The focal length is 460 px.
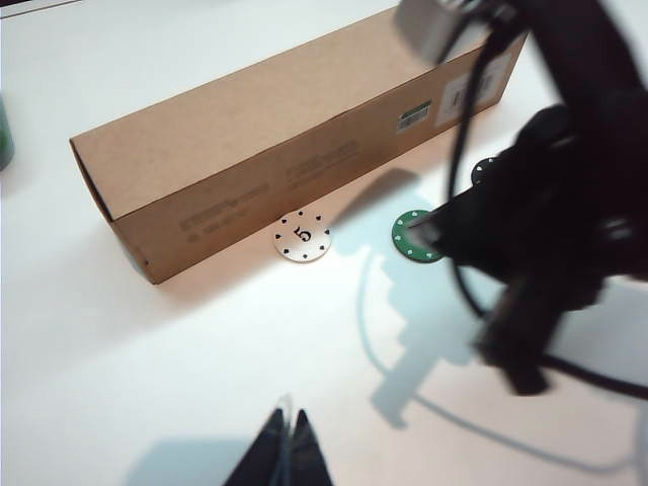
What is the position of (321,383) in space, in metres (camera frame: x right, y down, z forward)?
(-0.006, 0.076, 0.252)

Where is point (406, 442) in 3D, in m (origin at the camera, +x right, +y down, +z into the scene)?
(0.038, 0.103, 0.238)

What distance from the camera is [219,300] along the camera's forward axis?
0.899ft

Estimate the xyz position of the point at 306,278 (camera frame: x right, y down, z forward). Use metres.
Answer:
(-0.016, 0.021, 0.283)

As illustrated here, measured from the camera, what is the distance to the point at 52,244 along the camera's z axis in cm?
28.9

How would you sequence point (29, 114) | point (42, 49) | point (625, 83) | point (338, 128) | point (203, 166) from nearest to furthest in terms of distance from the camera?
point (625, 83), point (203, 166), point (338, 128), point (29, 114), point (42, 49)

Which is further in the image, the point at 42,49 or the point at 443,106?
the point at 42,49

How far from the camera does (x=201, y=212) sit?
25.2cm

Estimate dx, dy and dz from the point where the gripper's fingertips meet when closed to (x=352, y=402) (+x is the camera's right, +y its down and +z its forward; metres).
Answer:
(0.020, 0.047, 0.152)

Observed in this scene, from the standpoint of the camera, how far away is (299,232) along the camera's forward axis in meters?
0.298

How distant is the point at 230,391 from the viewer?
9.77 inches

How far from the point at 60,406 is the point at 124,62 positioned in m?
0.269

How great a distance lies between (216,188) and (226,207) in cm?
1.8

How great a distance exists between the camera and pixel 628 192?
0.130 m

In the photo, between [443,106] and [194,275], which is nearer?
[194,275]

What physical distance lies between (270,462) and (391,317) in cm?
19.7

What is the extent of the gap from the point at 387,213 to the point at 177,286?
0.142 m

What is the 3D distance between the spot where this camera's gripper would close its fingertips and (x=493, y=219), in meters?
0.103

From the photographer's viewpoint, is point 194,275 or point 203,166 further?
point 194,275

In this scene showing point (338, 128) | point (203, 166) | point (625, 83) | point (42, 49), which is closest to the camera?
point (625, 83)

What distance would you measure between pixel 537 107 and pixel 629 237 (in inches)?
10.40

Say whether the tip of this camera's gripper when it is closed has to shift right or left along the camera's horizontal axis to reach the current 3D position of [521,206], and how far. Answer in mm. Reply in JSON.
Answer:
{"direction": "right", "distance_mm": 70}

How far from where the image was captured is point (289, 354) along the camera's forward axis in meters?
0.259

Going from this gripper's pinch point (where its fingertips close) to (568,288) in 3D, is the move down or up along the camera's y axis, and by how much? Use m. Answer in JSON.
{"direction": "up", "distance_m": 0.026}

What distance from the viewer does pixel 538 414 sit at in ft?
0.812

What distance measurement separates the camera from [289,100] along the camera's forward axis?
0.266 m
